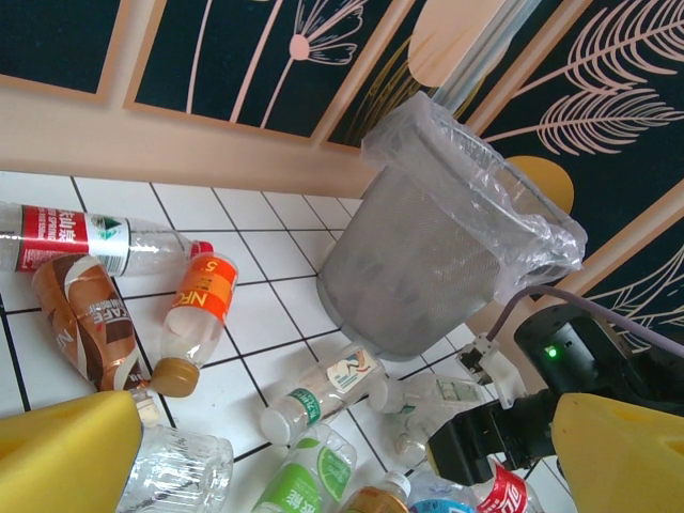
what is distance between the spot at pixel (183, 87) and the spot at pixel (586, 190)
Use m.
Approx. 0.669 metres
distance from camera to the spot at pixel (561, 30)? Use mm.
Approx. 740 millimetres
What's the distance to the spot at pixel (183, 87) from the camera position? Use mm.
Approx. 534 millimetres
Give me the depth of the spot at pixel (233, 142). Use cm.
Approx. 65.1 centimetres
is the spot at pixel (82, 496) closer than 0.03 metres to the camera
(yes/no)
No
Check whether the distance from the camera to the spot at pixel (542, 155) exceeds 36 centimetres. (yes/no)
Yes
